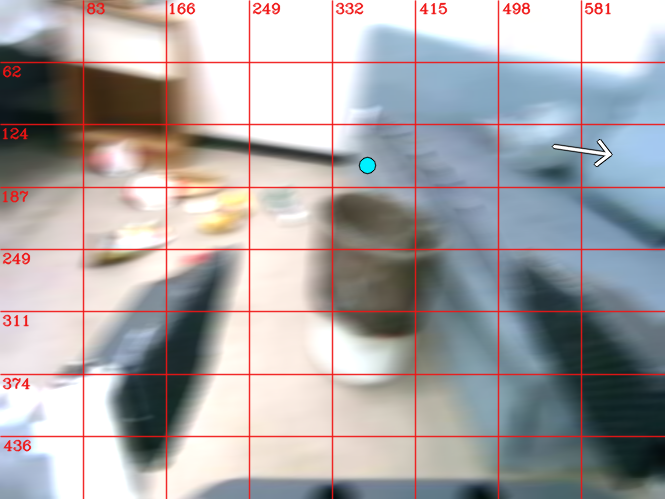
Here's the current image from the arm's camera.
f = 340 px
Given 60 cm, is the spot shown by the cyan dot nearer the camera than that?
no
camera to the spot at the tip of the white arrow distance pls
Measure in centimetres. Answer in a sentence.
That's 98 cm.
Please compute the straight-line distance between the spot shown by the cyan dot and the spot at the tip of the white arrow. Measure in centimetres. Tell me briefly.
Around 80 cm, point to point.
